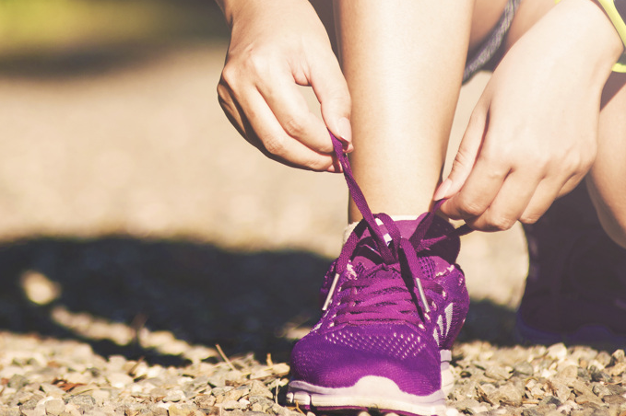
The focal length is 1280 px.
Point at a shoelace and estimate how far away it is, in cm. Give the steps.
Position in the image: (385, 275)
Opposite edges: (332, 133), (394, 319)
Apparent size = √((394 − 332)² + (319 − 133)²) = 196 px
Physical size ≈ 11.2 cm
Distance from the camera = focal length × physical size ÷ apparent size = 1280 × 11.2 ÷ 196 = 73.1 cm
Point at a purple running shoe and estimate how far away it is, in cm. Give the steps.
Position in the image: (383, 317)
Opposite edges: (358, 410), (432, 207)
Apparent size = √((432 − 358)² + (410 − 207)²) = 216 px
Physical size ≈ 12.3 cm
Distance from the camera = focal length × physical size ÷ apparent size = 1280 × 12.3 ÷ 216 = 72.9 cm
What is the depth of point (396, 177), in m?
0.73
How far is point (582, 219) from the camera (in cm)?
92.8
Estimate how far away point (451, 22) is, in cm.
73.9
